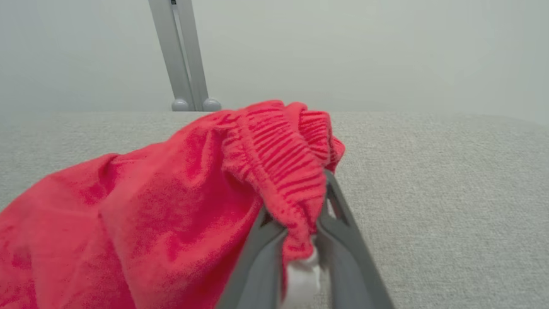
Question: Looking at this photo, what's the depth of pixel (363, 132)?
Answer: 343 millimeters

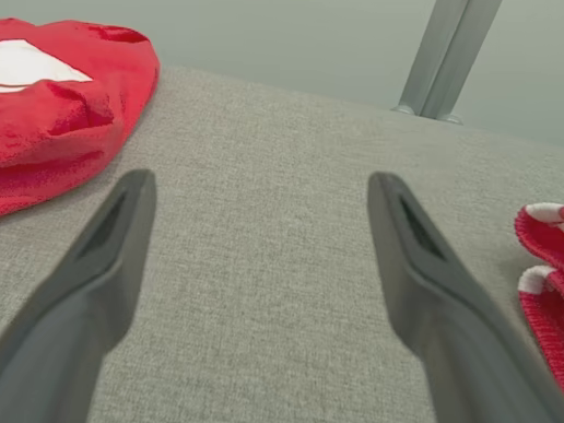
Question: Looking at this photo, what's the depth of pixel (166, 390)?
Answer: 198 millimeters

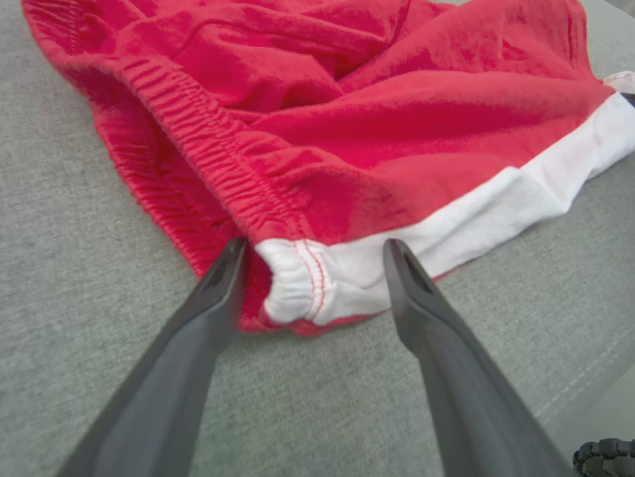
Question: Looking at this photo, what's the depth of the elastic waistband at (197, 131)?
Answer: 102 millimeters

